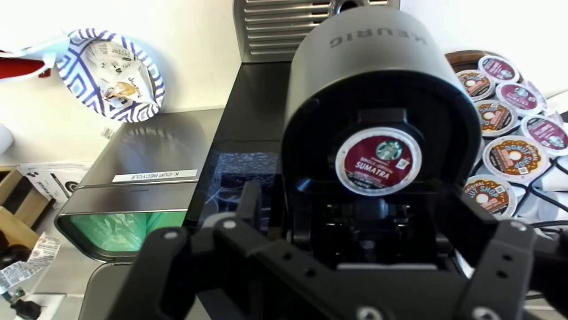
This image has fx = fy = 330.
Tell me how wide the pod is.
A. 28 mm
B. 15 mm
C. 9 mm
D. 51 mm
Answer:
D
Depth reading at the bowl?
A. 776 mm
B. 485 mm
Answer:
B
